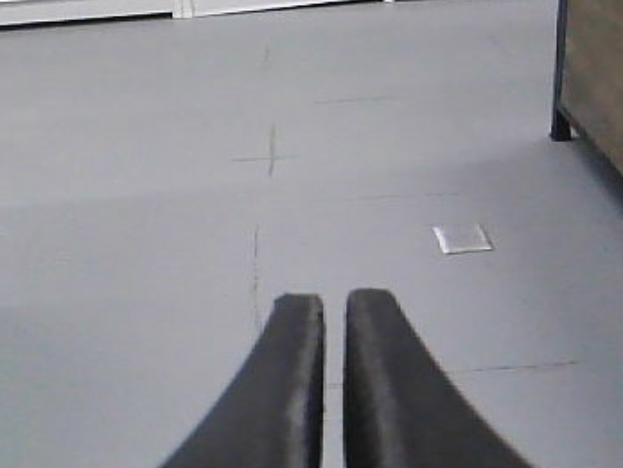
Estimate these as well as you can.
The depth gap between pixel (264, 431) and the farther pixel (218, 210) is 213 cm.
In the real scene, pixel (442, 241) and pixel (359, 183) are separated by 36 cm, point to point.
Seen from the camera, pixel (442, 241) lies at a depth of 201 cm.
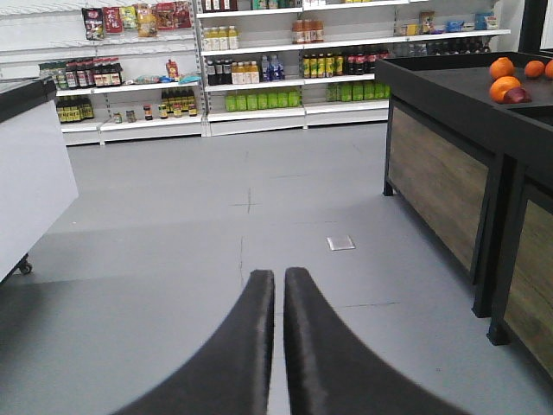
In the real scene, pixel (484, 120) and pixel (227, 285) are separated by 111 cm, point to point.
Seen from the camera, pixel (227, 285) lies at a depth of 175 cm.
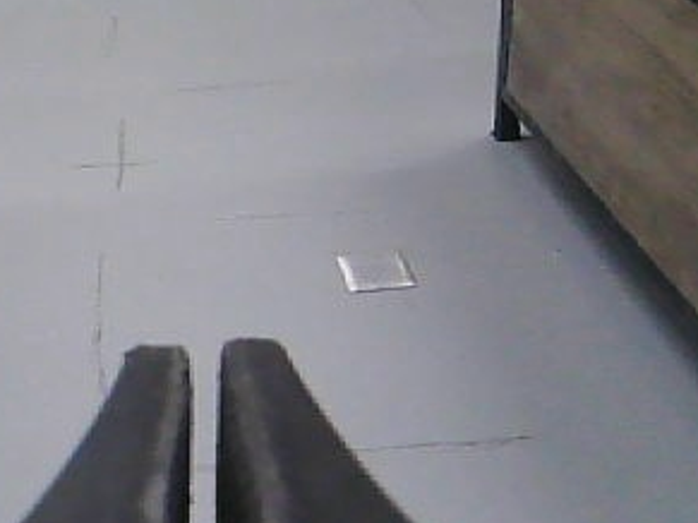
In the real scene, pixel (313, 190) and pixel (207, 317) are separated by 49 cm, point to point.
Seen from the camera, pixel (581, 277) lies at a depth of 202 cm.
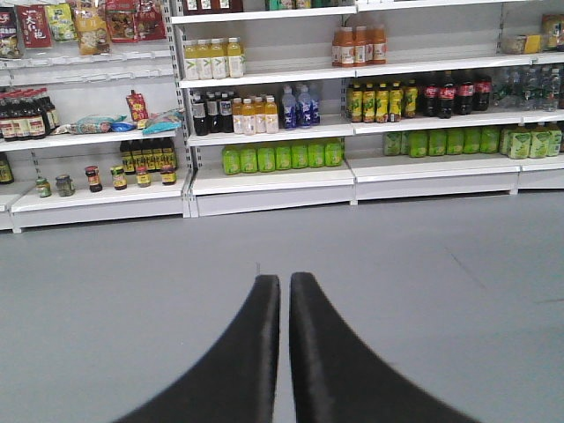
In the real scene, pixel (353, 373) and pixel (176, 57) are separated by 249 cm, point to point.
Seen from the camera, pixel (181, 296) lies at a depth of 171 cm.
